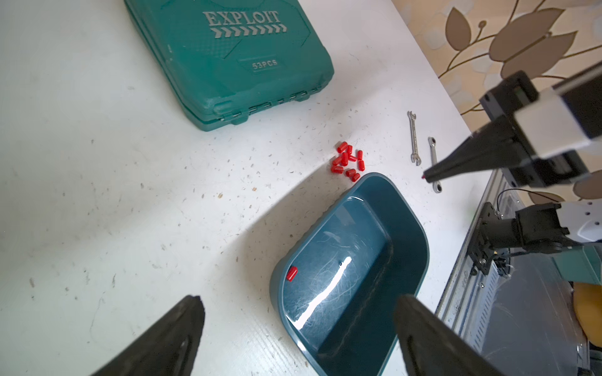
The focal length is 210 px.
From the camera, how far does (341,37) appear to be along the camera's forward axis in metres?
0.46

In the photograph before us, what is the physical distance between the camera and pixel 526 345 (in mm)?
485

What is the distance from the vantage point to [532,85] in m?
0.18

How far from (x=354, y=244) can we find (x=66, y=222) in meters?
0.34

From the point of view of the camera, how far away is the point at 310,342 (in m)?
0.27

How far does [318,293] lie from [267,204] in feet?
0.44

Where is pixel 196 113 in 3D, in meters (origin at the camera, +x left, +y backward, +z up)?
(0.118, -0.241, 0.079)

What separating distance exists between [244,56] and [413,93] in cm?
46.8

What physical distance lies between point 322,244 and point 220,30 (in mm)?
298

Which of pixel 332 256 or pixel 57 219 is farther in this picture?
pixel 332 256

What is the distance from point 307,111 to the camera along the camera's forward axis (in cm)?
36.6

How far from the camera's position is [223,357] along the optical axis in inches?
8.81

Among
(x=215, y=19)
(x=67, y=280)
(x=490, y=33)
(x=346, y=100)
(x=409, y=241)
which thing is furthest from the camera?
(x=490, y=33)

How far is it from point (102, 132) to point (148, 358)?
0.25m

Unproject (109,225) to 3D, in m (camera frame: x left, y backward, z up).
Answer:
(0.189, -0.208, -0.036)

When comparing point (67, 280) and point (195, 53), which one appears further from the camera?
point (195, 53)

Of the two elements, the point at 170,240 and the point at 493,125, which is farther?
the point at 170,240

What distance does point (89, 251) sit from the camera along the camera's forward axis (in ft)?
0.65

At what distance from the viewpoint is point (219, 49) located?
252 millimetres

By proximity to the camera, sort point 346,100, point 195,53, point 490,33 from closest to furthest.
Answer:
point 195,53
point 346,100
point 490,33

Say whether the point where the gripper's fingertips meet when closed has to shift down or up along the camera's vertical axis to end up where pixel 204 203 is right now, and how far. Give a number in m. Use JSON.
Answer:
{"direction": "up", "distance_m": 0.032}

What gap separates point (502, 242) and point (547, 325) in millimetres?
319

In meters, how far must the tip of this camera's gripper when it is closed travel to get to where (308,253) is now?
0.21

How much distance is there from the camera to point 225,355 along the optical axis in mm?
225

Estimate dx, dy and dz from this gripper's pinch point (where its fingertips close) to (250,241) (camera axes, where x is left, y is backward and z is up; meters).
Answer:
(0.062, -0.172, -0.014)

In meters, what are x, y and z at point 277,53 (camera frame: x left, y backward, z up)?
(0.031, -0.295, 0.177)

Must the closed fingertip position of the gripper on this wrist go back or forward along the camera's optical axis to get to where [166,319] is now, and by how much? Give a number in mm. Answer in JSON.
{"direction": "back", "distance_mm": 18}
